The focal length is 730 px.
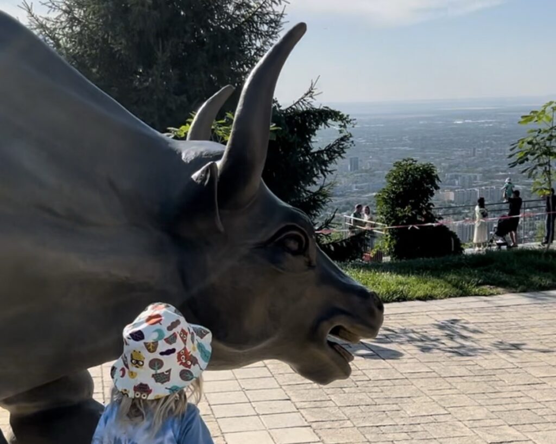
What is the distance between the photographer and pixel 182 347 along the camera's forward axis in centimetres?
183

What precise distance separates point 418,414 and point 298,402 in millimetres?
891

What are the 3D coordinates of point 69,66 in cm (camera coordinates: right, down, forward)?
(-67, -50, 236)

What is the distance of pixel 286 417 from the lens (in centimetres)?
521

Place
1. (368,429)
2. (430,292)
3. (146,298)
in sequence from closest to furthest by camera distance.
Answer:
1. (146,298)
2. (368,429)
3. (430,292)

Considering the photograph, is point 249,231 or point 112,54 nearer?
point 249,231

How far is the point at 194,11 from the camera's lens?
12.9 meters

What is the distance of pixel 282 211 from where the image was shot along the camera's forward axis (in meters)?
2.39

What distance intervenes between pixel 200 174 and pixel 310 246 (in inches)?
19.8

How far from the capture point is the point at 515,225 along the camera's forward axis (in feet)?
46.2

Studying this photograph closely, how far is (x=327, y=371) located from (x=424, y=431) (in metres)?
2.72

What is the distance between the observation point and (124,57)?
12953 millimetres

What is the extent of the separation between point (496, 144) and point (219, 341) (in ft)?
225

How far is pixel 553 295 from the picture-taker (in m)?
9.51

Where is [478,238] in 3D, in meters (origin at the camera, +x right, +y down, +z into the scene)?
(4.01, 0.33, 14.61)

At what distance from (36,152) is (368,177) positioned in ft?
120

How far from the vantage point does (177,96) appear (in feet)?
40.6

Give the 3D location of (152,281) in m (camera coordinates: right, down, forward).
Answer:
(-0.38, 0.18, 2.20)

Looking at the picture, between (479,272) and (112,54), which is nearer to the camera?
(479,272)

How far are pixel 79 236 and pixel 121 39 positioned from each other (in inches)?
437

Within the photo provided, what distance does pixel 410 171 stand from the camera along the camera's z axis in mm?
13461

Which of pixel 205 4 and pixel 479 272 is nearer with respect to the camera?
pixel 479 272

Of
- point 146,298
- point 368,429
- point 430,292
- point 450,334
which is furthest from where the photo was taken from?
point 430,292
